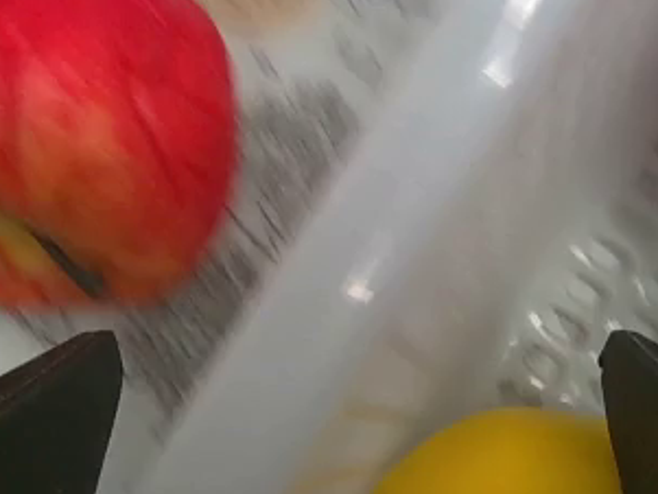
(1) What's the range from the camera to the surface at (335, 278)?
Solution: around 20 cm
(2) Quick one: depth of the surface at (101, 134)?
Solution: around 14 cm
(3) Is distance camera to the surface at (9, 344) smaller than 10 cm?
Solution: no
